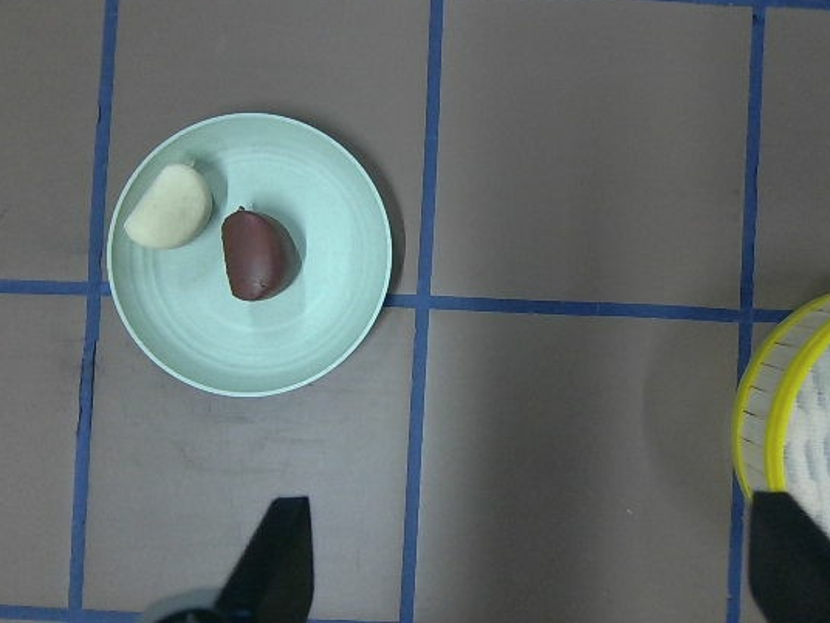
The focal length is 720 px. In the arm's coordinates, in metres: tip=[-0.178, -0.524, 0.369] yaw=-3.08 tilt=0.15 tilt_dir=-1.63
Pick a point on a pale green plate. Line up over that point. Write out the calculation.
Pale green plate: pixel (268, 165)
Spot straight below the gripper: (478, 350)
Error right in the image ≈ -0.156 m
Error up in the image ≈ 0.139 m
Image right, in the arm's axes = (cos(yaw), sin(yaw)) = (cos(-3.08), sin(-3.08)) = (-0.998, -0.062)
Image up, in the arm's axes = (-sin(yaw), cos(yaw)) = (0.062, -0.998)
Move = error right × image right + error up × image up = -0.156 × (-0.998, -0.062) + 0.139 × (0.062, -0.998) = (0.164, -0.129) m
Target = tip + move = (-0.178, -0.524) + (0.164, -0.129) = (-0.014, -0.653) m
Distance to move = √(0.164² + (-0.129)²) = 0.209 m
Already lined up (within 0.02 m)? 0.209 ≥ 0.02, so no
